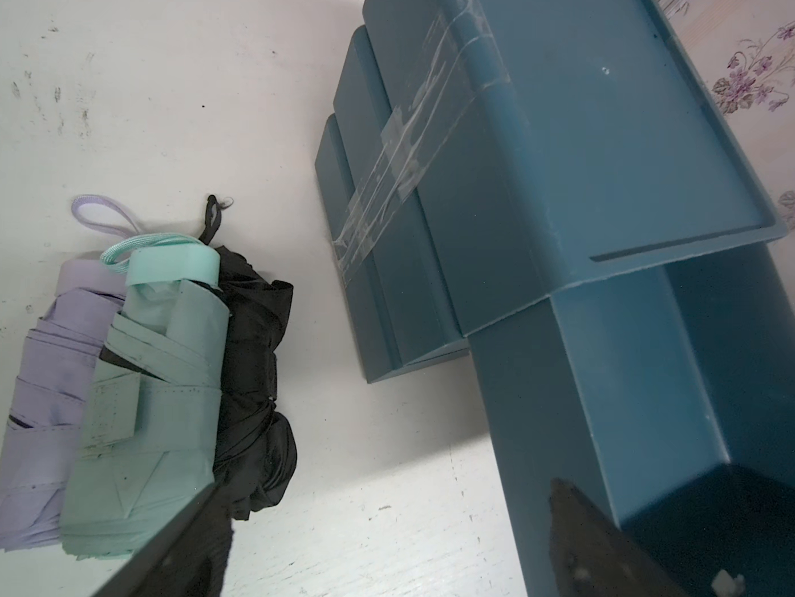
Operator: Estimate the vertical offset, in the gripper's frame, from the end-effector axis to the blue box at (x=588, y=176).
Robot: up 53 mm
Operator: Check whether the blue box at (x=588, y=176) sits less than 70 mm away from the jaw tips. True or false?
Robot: false
